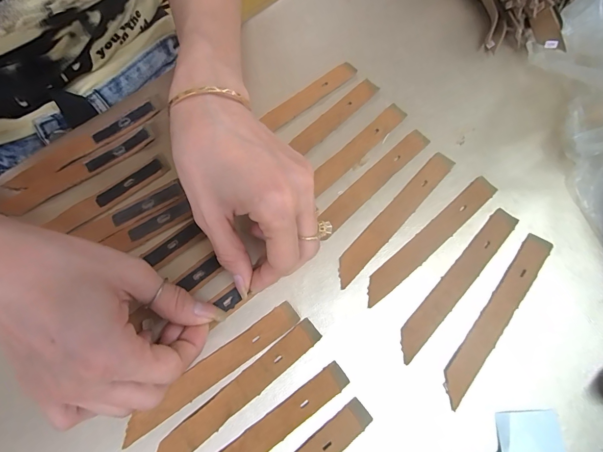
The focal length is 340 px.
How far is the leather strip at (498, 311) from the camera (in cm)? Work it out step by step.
Edges: (542, 239), (447, 394)
Real size ≈ 11.9 cm
Apparent size = √((542 - 447)² + (394 - 239)²) = 182 px
Distance = focal length × real size / apparent size = 340 × 11.9 / 182 = 22.2 cm
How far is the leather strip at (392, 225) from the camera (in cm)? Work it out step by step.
Edges: (446, 157), (339, 276)
Real size ≈ 11.6 cm
Apparent size = √((446 - 339)² + (276 - 157)²) = 160 px
Distance = focal length × real size / apparent size = 340 × 11.6 / 160 = 24.6 cm
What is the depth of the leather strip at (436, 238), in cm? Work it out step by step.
Edges: (368, 296), (490, 183)
Real size ≈ 11.8 cm
Apparent size = √((490 - 368)² + (296 - 183)²) = 166 px
Distance = focal length × real size / apparent size = 340 × 11.8 / 166 = 24.2 cm
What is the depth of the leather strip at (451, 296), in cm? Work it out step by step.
Edges: (509, 215), (401, 350)
Real size ≈ 11.7 cm
Apparent size = √((509 - 401)² + (350 - 215)²) = 173 px
Distance = focal length × real size / apparent size = 340 × 11.7 / 173 = 23.0 cm
